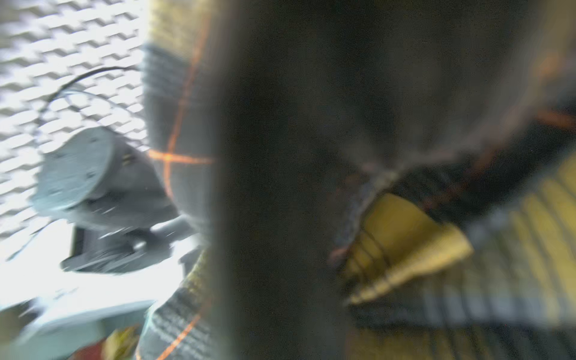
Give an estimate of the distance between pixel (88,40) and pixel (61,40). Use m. 0.042 m.
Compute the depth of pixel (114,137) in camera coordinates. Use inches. 5.6 in.
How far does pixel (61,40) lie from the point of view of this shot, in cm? 40.7 cm.
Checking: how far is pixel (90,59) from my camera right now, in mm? 444 mm.
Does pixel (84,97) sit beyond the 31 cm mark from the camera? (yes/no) Yes.
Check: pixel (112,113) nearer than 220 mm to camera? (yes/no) No.
